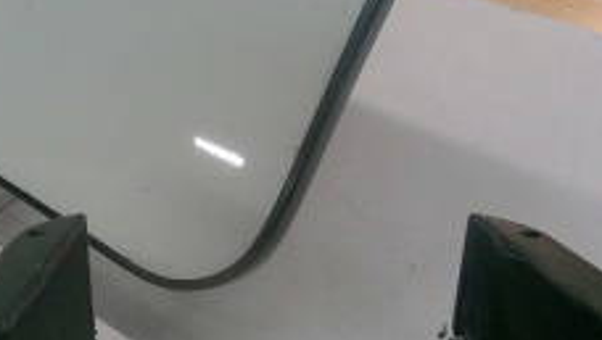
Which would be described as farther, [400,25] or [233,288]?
[400,25]

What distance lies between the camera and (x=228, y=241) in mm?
149

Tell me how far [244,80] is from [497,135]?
0.158 meters

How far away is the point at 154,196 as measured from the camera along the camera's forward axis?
0.516 feet

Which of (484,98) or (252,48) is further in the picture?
(484,98)

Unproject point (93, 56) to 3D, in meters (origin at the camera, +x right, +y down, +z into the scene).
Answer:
(-0.062, -0.034, 0.169)

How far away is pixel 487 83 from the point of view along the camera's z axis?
30.5cm

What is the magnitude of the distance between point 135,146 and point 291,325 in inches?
2.94

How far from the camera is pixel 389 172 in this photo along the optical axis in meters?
0.244

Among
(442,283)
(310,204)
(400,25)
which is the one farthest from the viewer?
(400,25)

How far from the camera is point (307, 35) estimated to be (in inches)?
5.87

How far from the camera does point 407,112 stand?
279mm

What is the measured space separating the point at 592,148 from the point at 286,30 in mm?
183

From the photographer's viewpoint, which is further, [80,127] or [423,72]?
[423,72]

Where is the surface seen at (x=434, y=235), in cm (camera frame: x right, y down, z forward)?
(4.9, 2.5, 22.0)

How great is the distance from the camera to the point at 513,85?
0.306 metres

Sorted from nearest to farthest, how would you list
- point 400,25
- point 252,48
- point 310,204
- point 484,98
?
1. point 252,48
2. point 310,204
3. point 484,98
4. point 400,25

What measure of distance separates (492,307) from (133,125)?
0.109 metres

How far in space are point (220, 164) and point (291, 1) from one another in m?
0.045

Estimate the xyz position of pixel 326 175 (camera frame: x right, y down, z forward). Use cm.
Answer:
(1.0, 0.3, 23.9)

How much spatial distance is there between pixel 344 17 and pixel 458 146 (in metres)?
0.133

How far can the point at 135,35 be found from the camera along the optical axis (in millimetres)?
165

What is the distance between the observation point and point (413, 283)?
20.1 cm
